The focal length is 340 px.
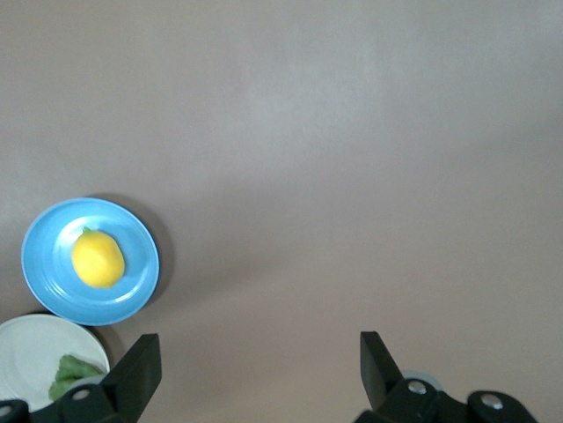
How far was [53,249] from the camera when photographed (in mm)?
516

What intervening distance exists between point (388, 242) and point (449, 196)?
0.406ft

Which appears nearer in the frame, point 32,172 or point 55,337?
point 32,172

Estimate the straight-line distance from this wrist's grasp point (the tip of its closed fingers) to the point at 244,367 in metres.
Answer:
0.47

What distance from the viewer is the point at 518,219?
0.57 m

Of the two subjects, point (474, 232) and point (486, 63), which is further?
point (474, 232)

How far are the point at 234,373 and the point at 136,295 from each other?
212mm

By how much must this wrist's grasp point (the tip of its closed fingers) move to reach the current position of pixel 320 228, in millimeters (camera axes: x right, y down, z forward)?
(70, -34, 385)

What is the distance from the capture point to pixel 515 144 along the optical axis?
1.792 feet

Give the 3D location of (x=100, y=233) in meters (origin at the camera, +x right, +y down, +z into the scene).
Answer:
(-0.270, 0.030, 0.499)

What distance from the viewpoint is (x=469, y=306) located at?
0.59 metres

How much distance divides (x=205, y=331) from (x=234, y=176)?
0.862ft

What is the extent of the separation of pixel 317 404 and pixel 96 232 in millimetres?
471

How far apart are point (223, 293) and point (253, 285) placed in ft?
0.17

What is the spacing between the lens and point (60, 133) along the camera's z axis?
0.50 m

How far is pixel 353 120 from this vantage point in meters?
0.52

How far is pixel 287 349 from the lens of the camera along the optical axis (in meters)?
0.58

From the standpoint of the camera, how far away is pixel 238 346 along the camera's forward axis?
57.5 cm

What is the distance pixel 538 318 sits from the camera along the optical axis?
60.4 centimetres

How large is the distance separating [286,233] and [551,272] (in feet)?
1.55

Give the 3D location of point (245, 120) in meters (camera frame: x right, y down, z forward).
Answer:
(-0.057, -0.139, 0.512)

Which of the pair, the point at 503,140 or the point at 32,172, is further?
the point at 503,140

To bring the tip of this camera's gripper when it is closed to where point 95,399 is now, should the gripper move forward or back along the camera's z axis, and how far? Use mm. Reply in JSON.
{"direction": "back", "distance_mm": 63}

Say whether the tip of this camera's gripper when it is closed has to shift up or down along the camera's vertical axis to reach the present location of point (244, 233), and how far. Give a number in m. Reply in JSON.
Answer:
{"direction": "up", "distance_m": 0.026}

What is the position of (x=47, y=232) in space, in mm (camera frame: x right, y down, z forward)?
(-356, 29, 508)
